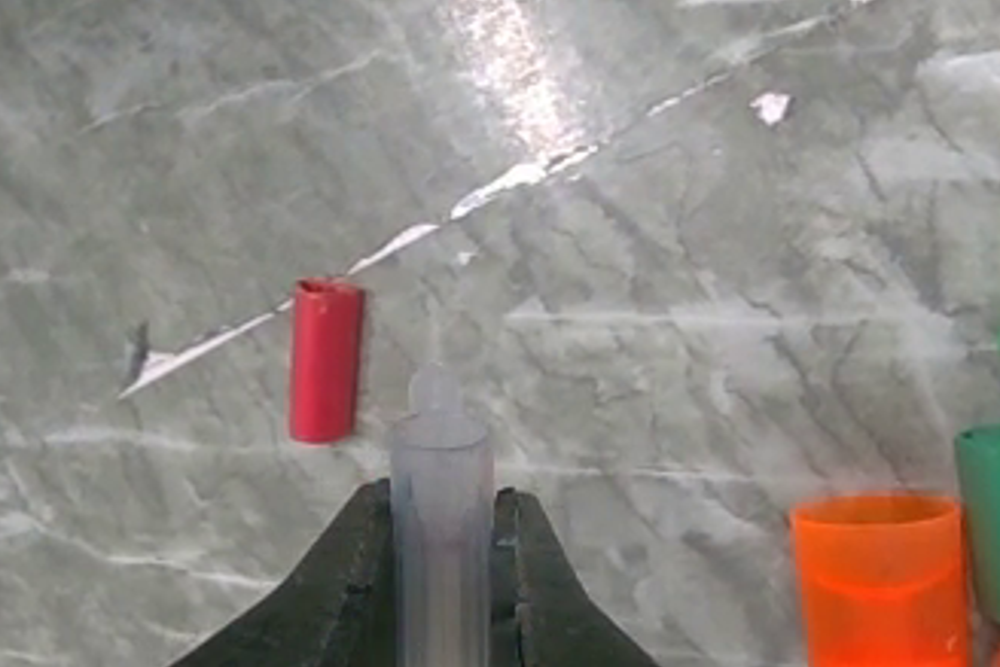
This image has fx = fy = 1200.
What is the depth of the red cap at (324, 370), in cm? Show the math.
True size ≈ 3.2 cm
Edge pixels: (322, 443), (328, 279)
Size in pixels = sqrt((328 - 322)^2 + (443 - 279)^2) = 164 px
Depth = focal length * true size / size in pixels = 1200 * 3.2 / 164 = 23.4 cm
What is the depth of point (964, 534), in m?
0.196
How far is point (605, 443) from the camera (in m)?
0.221
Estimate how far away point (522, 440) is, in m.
0.227
